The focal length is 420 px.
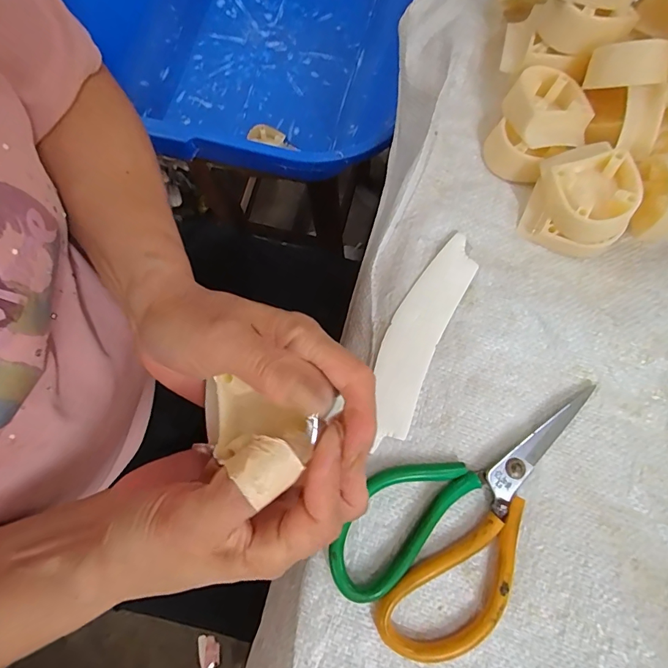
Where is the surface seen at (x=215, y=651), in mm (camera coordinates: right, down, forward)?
(-240, 642, 842)

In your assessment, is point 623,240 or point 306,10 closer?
point 623,240

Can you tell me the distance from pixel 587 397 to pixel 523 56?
243 millimetres

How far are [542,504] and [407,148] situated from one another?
29.0 centimetres

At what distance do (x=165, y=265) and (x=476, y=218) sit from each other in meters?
0.212

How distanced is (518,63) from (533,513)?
0.308m

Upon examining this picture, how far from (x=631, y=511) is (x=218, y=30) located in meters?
0.802

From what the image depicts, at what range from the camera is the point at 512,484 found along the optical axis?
0.252 m

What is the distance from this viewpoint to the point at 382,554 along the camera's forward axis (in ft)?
0.814

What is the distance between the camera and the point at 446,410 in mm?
269

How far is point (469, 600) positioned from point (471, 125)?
32.3 cm

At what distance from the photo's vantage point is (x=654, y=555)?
25.1 centimetres

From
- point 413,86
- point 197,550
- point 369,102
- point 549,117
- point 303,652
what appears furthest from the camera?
point 369,102

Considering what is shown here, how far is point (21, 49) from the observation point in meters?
0.206

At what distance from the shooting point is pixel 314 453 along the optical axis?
0.168 metres

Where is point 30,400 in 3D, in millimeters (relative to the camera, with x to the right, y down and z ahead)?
(-161, 35, 220)

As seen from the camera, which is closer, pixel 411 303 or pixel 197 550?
pixel 197 550

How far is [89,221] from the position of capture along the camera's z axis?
0.730ft

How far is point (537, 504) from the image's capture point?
25.6 centimetres

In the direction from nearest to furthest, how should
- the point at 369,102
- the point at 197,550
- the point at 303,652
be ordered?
the point at 197,550 < the point at 303,652 < the point at 369,102

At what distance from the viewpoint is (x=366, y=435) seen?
0.553 feet

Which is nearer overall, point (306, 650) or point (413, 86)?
point (306, 650)

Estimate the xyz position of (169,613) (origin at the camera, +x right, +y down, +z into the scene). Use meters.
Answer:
(-0.141, 0.240, 0.356)
